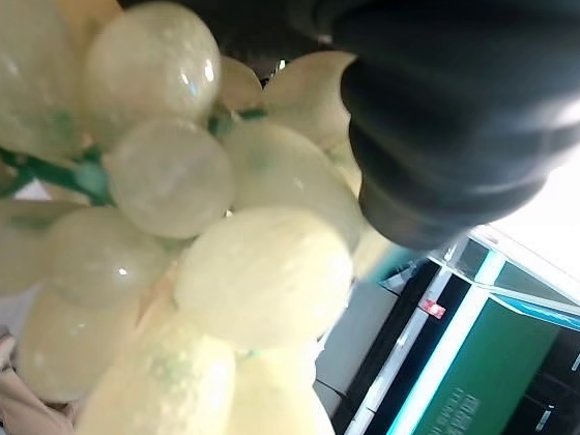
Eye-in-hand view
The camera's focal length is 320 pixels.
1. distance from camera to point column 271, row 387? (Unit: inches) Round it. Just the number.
3
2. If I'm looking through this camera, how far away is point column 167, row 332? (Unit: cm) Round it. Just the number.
8
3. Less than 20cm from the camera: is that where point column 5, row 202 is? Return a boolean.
true
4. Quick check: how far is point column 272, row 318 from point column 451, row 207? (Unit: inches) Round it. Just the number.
2
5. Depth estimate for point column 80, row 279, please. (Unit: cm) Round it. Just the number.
8
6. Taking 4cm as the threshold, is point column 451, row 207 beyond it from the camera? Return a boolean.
true
